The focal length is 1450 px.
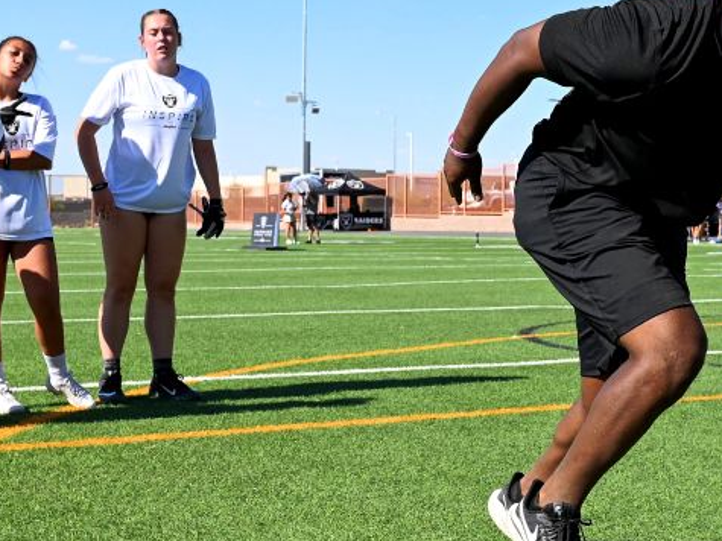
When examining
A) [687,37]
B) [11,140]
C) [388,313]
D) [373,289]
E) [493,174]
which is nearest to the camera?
[687,37]

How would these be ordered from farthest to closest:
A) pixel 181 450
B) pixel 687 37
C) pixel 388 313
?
pixel 388 313
pixel 181 450
pixel 687 37

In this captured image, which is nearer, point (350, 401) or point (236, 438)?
point (236, 438)

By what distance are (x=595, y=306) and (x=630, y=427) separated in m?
0.37

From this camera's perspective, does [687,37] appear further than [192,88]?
No

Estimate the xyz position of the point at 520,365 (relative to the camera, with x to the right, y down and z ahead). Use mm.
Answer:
(1045, 621, 9470)

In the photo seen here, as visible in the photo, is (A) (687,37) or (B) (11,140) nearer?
(A) (687,37)

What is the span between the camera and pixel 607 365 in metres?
4.28

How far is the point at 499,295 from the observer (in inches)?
656

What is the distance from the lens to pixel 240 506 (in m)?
5.06

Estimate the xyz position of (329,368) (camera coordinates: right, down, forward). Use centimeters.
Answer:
(-20, 62, 926)

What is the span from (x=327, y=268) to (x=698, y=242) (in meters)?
20.0

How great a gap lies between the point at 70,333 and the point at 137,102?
15.8 ft

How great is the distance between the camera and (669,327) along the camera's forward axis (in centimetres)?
388

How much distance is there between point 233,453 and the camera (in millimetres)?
6106

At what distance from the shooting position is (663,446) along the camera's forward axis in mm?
6220

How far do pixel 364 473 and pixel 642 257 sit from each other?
1.96 m

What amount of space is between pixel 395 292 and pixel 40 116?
9.83 meters

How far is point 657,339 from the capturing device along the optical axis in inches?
153

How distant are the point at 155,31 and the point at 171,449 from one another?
2.55m

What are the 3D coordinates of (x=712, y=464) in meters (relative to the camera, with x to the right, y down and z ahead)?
(1.42, 0.78, 5.83)

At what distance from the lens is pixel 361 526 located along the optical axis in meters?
4.72

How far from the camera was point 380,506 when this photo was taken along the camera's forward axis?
5035 millimetres
